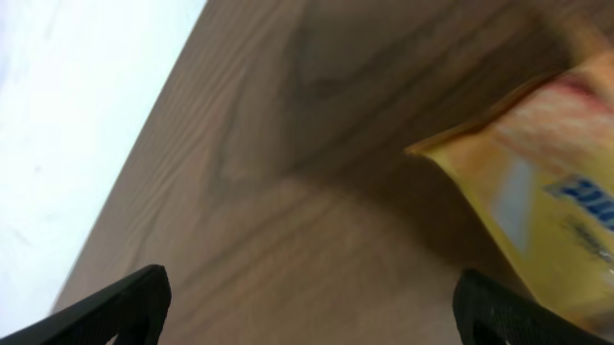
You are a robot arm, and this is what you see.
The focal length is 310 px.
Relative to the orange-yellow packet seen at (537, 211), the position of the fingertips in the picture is lower.
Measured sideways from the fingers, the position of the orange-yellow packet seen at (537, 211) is 6 cm to the right.
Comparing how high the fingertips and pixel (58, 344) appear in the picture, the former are higher.
